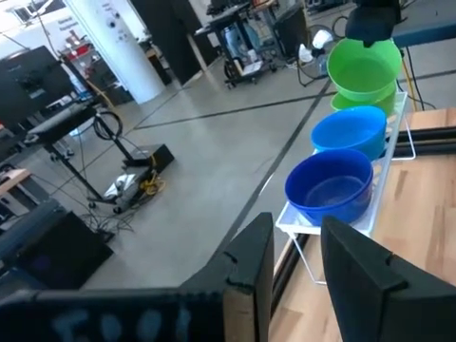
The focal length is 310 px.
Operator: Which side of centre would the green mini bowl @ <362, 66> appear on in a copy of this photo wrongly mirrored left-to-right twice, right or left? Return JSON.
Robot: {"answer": "right"}
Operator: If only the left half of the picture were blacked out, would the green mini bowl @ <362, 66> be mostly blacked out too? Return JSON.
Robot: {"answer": "no"}
